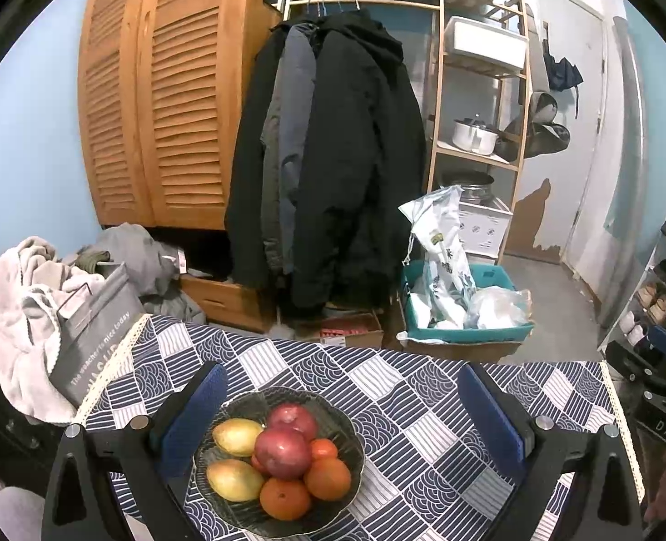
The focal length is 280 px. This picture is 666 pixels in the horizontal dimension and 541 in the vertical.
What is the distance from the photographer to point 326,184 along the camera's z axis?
1.831 ft

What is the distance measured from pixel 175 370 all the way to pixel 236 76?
0.672 m

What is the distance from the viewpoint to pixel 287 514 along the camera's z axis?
0.785ft

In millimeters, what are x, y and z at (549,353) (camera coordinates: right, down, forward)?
(971, 363, 927)

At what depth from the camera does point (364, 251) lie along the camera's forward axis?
72.2 cm

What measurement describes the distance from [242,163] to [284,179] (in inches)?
4.86

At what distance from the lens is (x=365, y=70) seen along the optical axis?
0.502 metres

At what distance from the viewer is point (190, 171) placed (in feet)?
2.269

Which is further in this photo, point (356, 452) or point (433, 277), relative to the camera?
point (433, 277)

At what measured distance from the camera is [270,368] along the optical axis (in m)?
0.473

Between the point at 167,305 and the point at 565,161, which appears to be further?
the point at 565,161

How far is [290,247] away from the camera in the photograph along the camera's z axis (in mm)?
655

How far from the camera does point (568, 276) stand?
56.15 inches

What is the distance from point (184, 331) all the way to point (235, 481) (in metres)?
0.344

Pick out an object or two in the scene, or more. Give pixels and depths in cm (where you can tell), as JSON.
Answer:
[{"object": "dark glass bowl", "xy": [343, 425]}, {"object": "white rice bag", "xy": [442, 257], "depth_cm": 60.5}, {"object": "teal crate", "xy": [501, 334], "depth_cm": 59.1}, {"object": "blue-and-white patterned tablecloth", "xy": [424, 411], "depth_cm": 40.2}, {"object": "wooden shelf", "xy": [479, 153], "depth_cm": 71.4}, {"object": "louvred wardrobe", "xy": [161, 102], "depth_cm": 57.8}]

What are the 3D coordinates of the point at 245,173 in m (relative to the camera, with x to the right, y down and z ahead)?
(-0.208, -0.230, 0.612)

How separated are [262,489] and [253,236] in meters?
0.560

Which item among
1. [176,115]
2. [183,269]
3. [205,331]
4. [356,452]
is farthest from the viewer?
[183,269]
